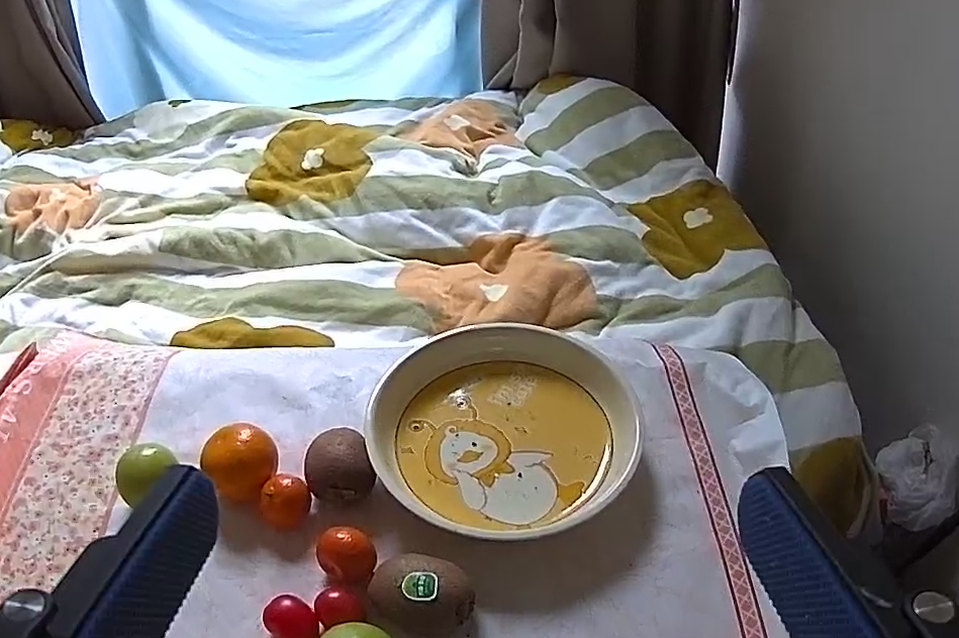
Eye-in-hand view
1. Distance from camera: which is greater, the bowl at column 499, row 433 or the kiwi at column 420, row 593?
the bowl
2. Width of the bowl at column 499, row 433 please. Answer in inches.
7.8 inches
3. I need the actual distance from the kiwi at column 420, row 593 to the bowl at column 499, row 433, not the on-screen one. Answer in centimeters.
15.6 centimeters
